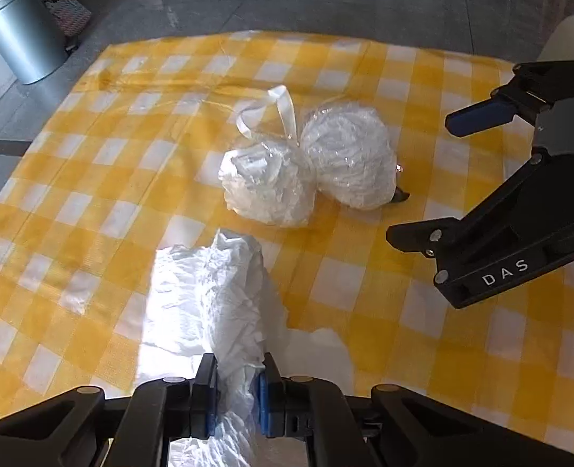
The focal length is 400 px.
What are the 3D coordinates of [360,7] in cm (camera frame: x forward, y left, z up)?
(112.5, -25.4, 73.4)

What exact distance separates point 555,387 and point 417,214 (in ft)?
0.461

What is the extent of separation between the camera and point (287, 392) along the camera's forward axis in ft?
0.314

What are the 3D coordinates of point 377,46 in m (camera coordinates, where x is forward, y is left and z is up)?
(0.345, -0.090, 0.179)

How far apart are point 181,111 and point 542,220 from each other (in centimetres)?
28.6

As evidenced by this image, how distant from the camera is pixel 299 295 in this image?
227mm

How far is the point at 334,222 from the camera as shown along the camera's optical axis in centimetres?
24.9

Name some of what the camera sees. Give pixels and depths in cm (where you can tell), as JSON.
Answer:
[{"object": "crumpled white plastic bag", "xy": [210, 294]}, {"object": "checked tablecloth", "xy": [80, 212], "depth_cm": 28.1}]

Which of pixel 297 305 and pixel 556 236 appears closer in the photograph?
pixel 556 236

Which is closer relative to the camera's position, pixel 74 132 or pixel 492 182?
pixel 492 182

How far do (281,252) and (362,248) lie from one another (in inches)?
1.95

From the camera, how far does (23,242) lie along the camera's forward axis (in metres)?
0.274

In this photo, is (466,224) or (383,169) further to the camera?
(383,169)

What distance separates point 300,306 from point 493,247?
0.117 meters

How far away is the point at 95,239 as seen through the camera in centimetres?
26.4

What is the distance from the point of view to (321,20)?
1093 millimetres

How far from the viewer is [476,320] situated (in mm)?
209

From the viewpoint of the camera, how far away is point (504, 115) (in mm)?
204
